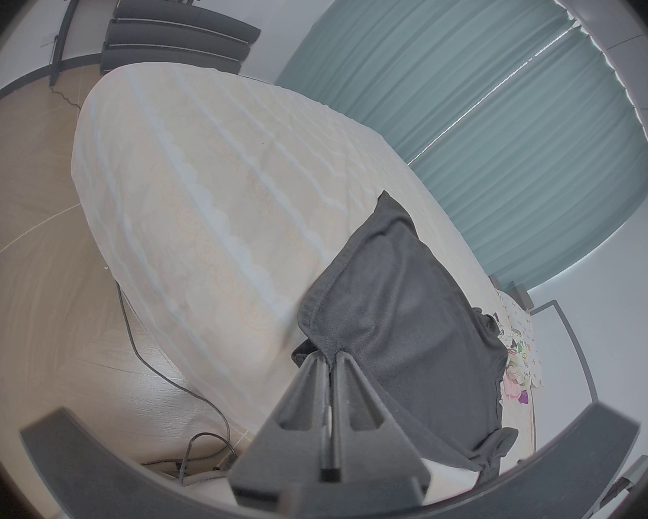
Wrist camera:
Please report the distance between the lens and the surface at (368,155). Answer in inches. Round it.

22 in

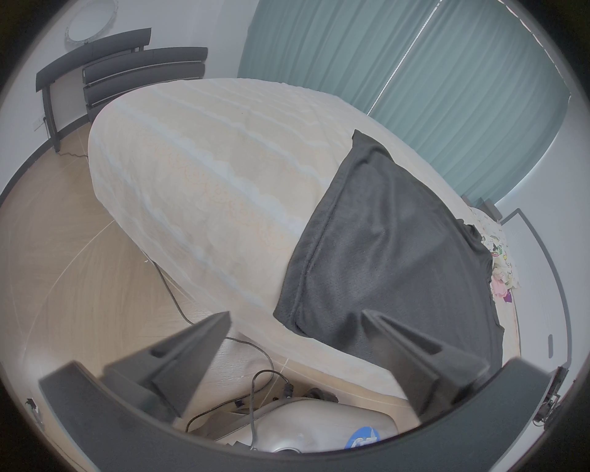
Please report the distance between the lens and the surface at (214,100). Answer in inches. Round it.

8 in

